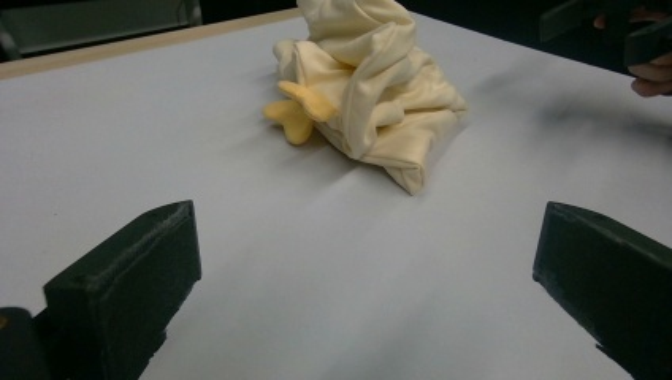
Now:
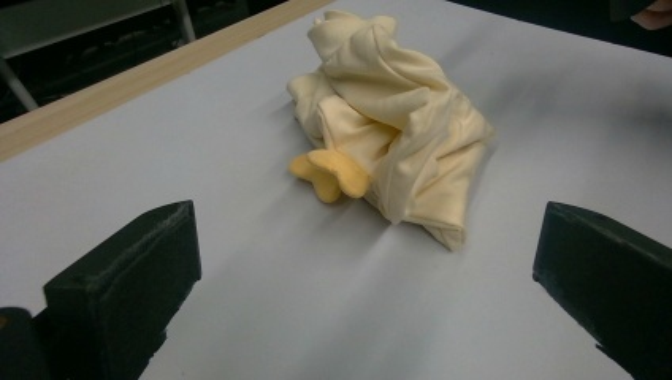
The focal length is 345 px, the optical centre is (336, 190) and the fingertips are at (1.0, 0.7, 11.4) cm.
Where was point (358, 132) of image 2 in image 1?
[330, 73]
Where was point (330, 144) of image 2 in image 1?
[302, 81]
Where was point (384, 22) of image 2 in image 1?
out of view
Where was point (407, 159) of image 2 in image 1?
[368, 80]
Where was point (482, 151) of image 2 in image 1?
[452, 119]
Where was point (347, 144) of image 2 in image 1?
[318, 84]
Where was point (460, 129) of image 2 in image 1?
[429, 89]
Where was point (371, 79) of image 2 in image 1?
[346, 31]
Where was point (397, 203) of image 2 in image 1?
[356, 128]
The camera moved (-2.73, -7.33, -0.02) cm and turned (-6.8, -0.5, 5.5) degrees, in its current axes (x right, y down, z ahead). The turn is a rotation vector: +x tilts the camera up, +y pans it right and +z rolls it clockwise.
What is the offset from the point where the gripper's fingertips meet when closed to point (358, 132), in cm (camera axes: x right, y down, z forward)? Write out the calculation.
Same point in image 1: (330, 73)
Lens distortion: small
Corrected for the turn = (330, 73) rotated by (6.8, 0.5, -5.5) degrees = (319, 26)
Shift in y = 26 - 132 = -106 px
Pixels from centre = 26 - 190 = -164 px
Depth = (focal length × move down - pixels from centre × move ahead) / shift = (345 × (-7.33) - (-164) × (-0.02)) / (-106) = (-2528.85 - 3.28) / (-106) = -2532.13 / (-106) = 23.9 cm
Right of the camera = (x - centre x) × depth / focal length = (358 - 336) × 23.9 / 345 = 1.5 cm
Down from the camera = (y - centre y) × depth / focal length = (132 - 190) × 23.9 / 345 = -4.0 cm
Offset = (right, down, depth) - fingertips = (1.5, -4.0, 23.9) - (1.0, 0.7, 11.4) = (0.5, -4.7, 12.5) cm
Is that point where the fingertips would close? no
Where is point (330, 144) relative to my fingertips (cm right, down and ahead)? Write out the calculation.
Same point in image 1: (302, 81)
Lens distortion: small
Corrected for the turn = (302, 81) rotated by (6.8, 0.5, -5.5) degrees = (291, 38)
Shift in y = 38 - 144 = -106 px
Pixels from centre = 38 - 190 = -152 px
Depth = (focal length × move down - pixels from centre × move ahead) / shift = (345 × (-7.33) - (-152) × (-0.02)) / (-106) = (-2528.85 - 3.04) / (-106) = -2531.89 / (-106) = 23.9 cm
Right of the camera = (x - centre x) × depth / focal length = (330 - 336) × 23.9 / 345 = -0.4 cm
Down from the camera = (y - centre y) × depth / focal length = (144 - 190) × 23.9 / 345 = -3.2 cm
Offset = (right, down, depth) - fingertips = (-0.4, -3.2, 23.9) - (1.0, 0.7, 11.4) = (-1.4, -3.9, 12.5) cm
Is that point where the fingertips would close? no
